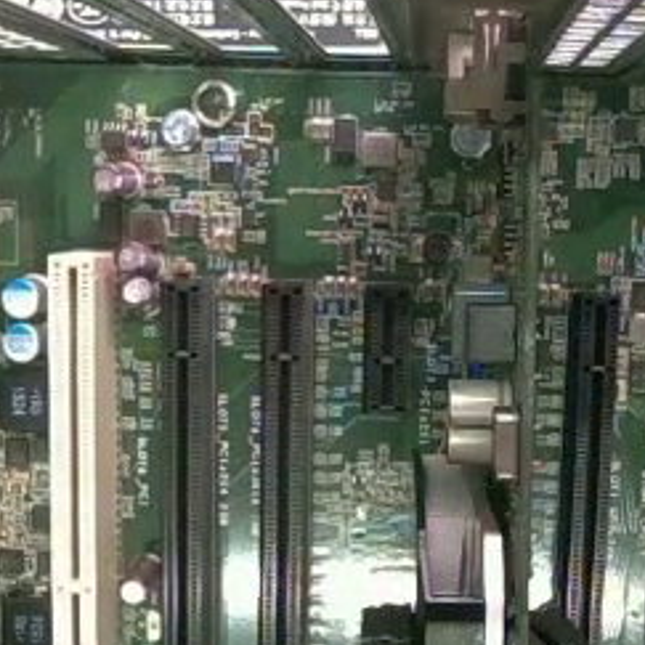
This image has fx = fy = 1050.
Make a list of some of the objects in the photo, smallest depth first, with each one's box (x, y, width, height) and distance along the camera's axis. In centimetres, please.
1. blue silver capacitor: [0, 273, 48, 48]; 21.1 cm
2. black expansion slot: [364, 281, 50, 133]; 21.2 cm
3. blue silver capacitor: [3, 321, 42, 43]; 21.2 cm

